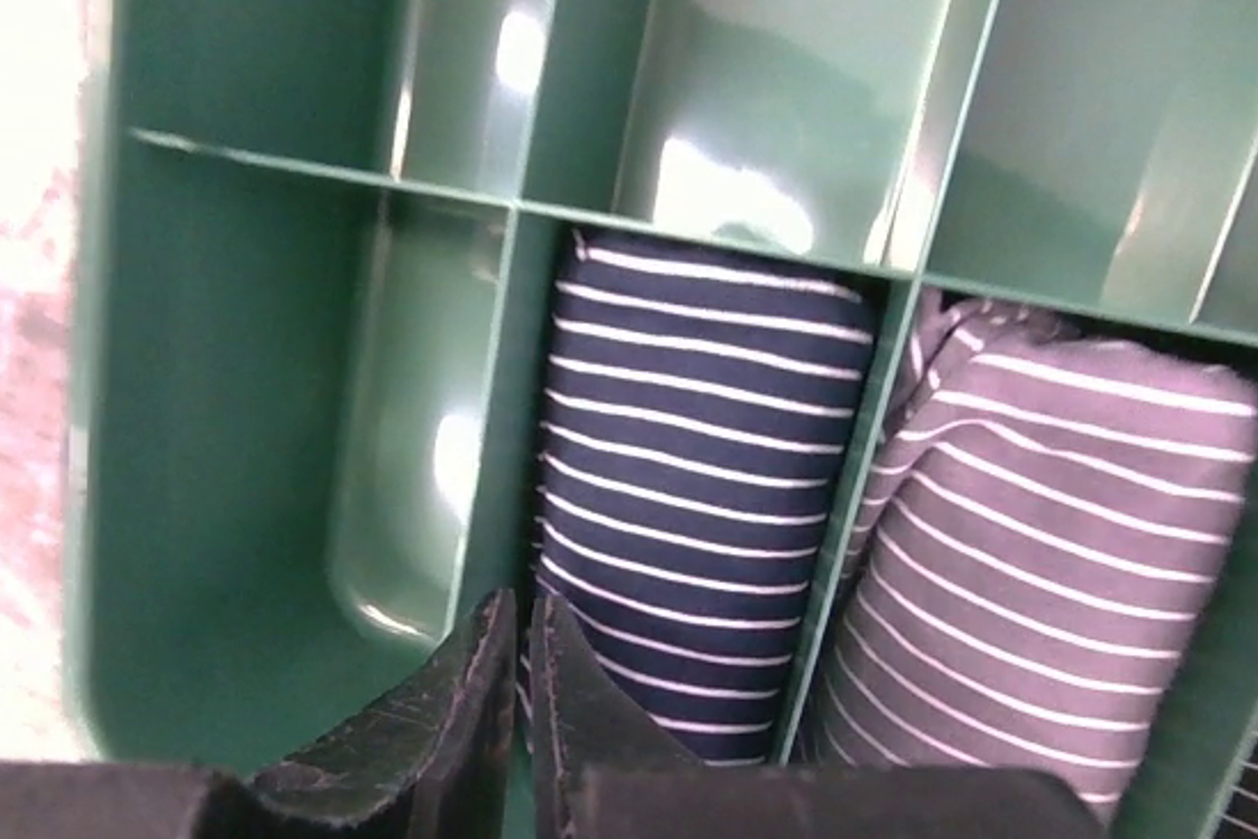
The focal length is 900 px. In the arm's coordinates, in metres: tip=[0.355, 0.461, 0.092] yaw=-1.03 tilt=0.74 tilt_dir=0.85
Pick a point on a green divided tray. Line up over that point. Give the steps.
Green divided tray: pixel (349, 152)
Spot straight below the gripper: (549, 588)
Error right in the image ≈ -0.055 m
Error up in the image ≈ 0.085 m
Image right, in the arm's axes = (cos(yaw), sin(yaw)) = (cos(-1.03), sin(-1.03)) = (0.515, -0.857)
Image up, in the arm's axes = (-sin(yaw), cos(yaw)) = (0.857, 0.515)
Move = error right · image right + error up · image up = -0.055 · (0.515, -0.857) + 0.085 · (0.857, 0.515) = (0.045, 0.091) m
Goal = tip + move = (0.355, 0.461) + (0.045, 0.091) = (0.400, 0.552) m
Length of the move = √(0.045² + 0.091²) = 0.102 m
Lined up before moving (within 0.02 m)? 0.102 ≥ 0.02, so no
